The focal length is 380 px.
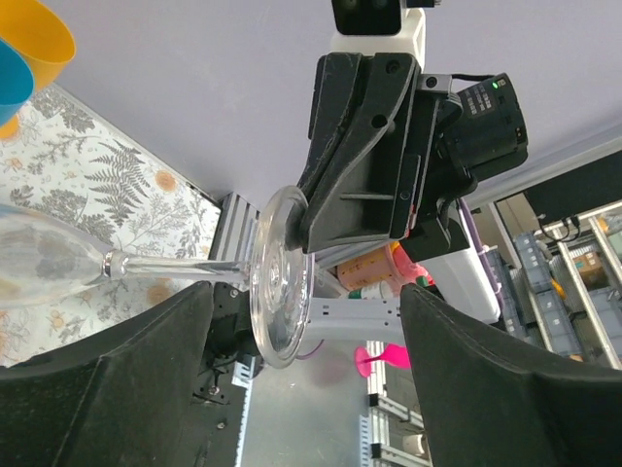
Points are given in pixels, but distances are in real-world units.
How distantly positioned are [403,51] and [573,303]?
13.974ft

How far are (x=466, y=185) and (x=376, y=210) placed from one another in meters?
0.13

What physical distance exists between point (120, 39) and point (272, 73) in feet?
0.76

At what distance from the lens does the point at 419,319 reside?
0.12 metres

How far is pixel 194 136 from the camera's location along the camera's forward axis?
0.69 metres

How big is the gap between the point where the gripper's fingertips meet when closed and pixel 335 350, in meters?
0.78

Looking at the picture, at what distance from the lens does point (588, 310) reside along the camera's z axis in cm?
348.1

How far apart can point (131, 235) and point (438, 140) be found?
48.4 centimetres

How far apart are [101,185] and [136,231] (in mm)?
85

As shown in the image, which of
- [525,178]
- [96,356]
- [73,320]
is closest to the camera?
[96,356]

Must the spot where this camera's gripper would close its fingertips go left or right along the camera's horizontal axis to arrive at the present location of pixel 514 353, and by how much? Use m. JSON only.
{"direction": "right", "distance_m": 0.045}

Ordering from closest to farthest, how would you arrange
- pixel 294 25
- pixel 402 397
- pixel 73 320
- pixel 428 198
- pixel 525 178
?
pixel 428 198, pixel 73 320, pixel 294 25, pixel 525 178, pixel 402 397

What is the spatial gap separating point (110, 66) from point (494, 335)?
0.69 meters

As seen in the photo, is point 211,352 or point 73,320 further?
point 211,352

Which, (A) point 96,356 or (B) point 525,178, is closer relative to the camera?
(A) point 96,356

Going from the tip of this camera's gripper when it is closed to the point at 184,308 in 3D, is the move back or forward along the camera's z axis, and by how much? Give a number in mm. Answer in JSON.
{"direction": "back", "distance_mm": 36}

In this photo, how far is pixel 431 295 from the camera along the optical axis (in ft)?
0.40

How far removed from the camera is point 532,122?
648 mm

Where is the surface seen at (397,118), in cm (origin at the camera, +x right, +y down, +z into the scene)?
(4.7, -6.6, 20.9)

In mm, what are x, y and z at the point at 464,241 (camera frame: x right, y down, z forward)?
(139, 3, 347)

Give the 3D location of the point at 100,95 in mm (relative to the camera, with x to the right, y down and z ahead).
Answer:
(-358, -239, 627)

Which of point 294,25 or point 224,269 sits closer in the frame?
point 224,269

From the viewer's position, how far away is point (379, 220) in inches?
8.68

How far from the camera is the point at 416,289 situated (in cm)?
12.9

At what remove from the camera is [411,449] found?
969mm

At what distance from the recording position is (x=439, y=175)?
12.33 inches

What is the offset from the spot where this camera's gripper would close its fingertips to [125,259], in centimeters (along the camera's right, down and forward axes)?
(-7.9, -0.9, 1.6)
